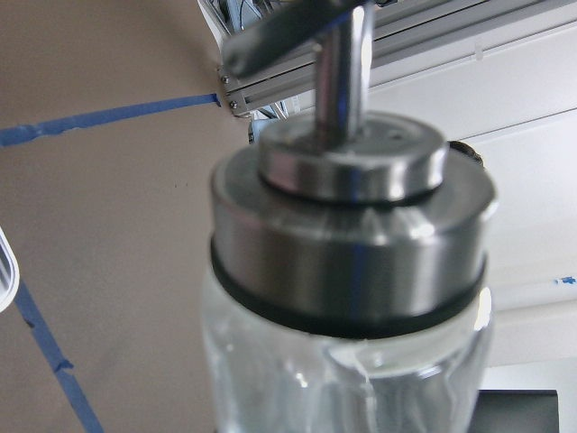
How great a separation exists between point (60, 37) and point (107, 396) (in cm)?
24.7

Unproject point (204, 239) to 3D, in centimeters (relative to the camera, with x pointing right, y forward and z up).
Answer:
(-8.5, 41.6, -2.4)

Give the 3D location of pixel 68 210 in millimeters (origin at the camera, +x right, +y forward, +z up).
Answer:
(-141, 266, 3)

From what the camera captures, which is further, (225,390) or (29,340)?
(225,390)

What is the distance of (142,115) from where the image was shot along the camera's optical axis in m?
0.366

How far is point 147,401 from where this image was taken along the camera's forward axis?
291 mm

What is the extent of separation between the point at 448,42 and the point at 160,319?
41.7 cm

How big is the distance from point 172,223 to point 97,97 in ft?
0.389

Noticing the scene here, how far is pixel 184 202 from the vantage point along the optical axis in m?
0.397

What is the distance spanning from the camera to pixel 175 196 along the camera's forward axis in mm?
385

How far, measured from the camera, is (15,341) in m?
0.213

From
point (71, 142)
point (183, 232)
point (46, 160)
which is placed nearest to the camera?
point (46, 160)

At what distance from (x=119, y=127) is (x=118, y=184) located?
5.0cm

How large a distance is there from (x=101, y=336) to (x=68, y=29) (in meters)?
0.221

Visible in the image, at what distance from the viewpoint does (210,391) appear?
1.197 ft

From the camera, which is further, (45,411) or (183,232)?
(183,232)

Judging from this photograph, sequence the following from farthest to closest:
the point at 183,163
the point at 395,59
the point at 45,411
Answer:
1. the point at 395,59
2. the point at 183,163
3. the point at 45,411

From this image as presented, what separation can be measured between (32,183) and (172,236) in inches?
5.39

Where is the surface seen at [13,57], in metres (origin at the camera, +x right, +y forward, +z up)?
(-0.169, 0.253, 0.096)

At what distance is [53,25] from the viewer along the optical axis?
291 mm

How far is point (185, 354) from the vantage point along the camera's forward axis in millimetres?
344

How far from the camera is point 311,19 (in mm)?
237

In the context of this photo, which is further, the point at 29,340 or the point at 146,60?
the point at 146,60
